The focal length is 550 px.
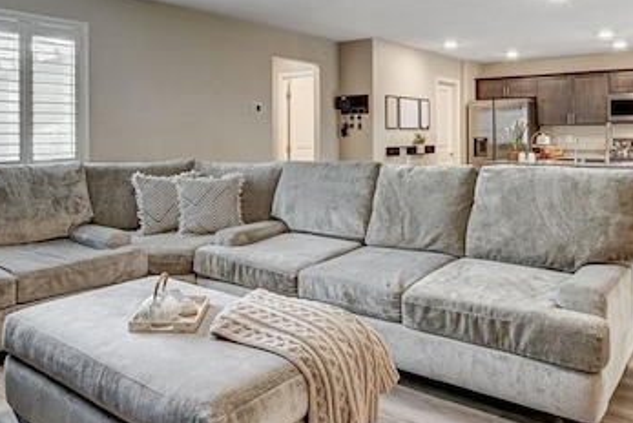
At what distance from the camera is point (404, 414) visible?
2451 mm

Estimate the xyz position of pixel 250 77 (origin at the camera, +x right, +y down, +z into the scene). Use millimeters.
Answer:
(-701, -1430, 5666)

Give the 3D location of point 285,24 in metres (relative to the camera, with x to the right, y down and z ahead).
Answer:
(-0.34, -2.05, 5.80)

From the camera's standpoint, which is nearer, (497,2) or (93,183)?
(93,183)

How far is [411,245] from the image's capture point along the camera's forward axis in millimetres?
3283

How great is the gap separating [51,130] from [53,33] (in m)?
0.74

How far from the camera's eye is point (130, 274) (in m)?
3.41

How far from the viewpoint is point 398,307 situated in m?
2.61

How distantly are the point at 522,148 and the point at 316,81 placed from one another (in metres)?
2.87

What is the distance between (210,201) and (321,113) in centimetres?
321

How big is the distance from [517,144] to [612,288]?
522 cm

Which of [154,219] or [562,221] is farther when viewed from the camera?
[154,219]

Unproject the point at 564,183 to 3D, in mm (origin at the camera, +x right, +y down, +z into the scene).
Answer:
(1260, -156, 2846)

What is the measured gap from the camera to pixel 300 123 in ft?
25.9

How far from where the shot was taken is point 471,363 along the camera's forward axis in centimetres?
241

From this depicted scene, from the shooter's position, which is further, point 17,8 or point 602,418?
point 17,8

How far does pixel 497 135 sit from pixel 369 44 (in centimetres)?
305

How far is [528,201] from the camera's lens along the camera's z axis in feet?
9.61

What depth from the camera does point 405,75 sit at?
288 inches

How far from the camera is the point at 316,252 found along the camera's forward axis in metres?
3.27

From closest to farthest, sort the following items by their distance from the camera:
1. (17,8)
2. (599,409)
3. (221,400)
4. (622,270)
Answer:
(221,400) → (599,409) → (622,270) → (17,8)

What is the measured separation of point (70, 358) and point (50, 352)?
0.13m

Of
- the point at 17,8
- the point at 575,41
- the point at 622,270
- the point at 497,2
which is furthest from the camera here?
the point at 575,41
